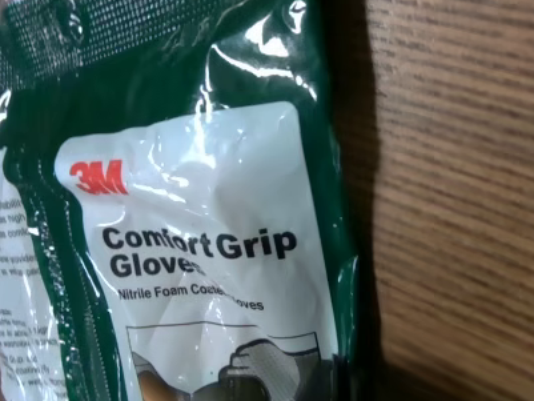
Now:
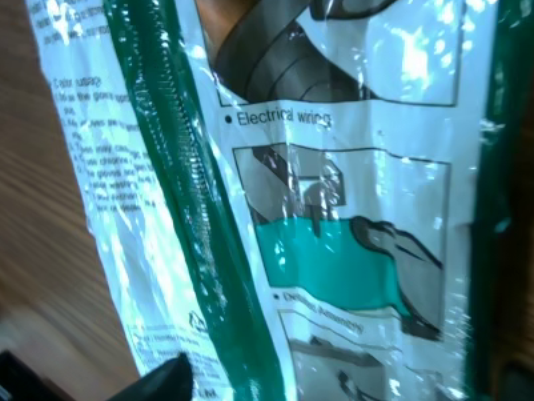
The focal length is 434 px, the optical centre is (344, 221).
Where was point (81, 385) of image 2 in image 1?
out of view
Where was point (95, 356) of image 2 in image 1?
out of view
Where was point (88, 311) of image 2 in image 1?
out of view
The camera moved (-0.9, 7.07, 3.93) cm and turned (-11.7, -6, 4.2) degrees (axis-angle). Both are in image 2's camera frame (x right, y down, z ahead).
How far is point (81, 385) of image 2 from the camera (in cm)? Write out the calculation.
Match in image 1: out of view, so can't triangulate
Depth by eye ≈ 29.0 cm
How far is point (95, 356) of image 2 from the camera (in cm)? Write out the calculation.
Match in image 1: out of view, so can't triangulate
Depth by eye ≈ 25.1 cm
